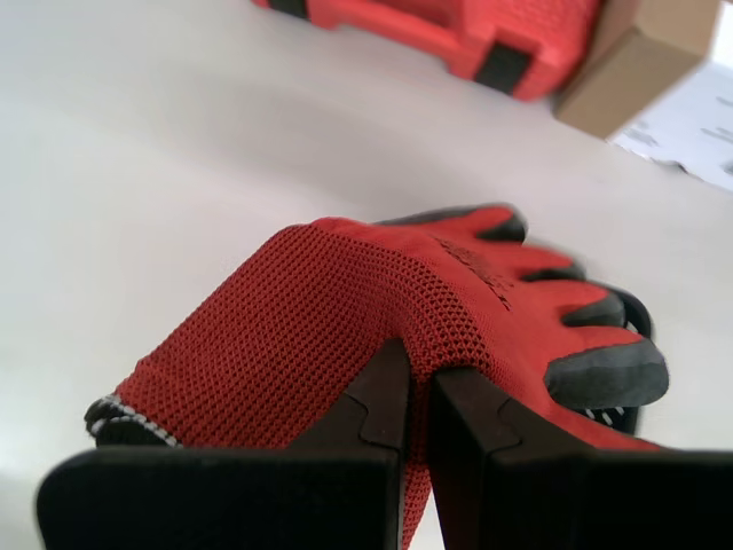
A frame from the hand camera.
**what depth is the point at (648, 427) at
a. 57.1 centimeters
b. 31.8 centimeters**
b. 31.8 centimeters

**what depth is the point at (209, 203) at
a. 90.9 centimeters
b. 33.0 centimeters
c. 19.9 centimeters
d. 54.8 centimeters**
b. 33.0 centimeters

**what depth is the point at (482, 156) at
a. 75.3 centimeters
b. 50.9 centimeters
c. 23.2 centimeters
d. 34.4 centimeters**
d. 34.4 centimeters

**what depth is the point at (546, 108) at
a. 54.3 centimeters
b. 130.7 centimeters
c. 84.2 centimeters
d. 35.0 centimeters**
d. 35.0 centimeters

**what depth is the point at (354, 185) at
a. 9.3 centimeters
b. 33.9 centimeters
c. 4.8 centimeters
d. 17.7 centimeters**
b. 33.9 centimeters

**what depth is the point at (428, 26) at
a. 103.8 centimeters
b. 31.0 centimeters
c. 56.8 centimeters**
b. 31.0 centimeters

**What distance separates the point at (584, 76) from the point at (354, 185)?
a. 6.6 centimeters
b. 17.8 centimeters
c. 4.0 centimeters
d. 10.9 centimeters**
b. 17.8 centimeters

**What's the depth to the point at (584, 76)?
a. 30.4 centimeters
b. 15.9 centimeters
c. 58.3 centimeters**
a. 30.4 centimeters

